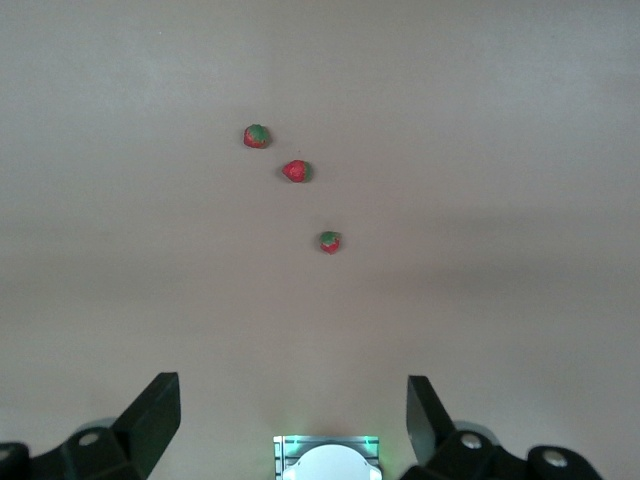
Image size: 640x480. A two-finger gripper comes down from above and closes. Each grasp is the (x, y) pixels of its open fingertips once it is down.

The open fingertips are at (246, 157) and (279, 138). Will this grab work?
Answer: No

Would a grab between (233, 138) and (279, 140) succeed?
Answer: Yes

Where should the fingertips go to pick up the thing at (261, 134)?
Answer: [[253, 117], [259, 155]]

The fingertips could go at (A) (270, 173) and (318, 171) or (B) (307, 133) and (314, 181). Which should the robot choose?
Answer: A

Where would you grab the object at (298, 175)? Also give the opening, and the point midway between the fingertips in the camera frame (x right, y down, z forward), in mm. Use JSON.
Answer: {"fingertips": [[281, 160], [310, 181]], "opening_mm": 52, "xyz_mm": [-39, -104, 570]}

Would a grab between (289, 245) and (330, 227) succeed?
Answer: No

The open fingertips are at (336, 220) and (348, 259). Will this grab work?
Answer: No

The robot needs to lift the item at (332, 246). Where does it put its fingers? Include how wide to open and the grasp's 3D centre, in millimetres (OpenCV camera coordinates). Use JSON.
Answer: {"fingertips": [[313, 244], [345, 242]], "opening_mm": 50, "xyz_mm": [11, 3, 604]}

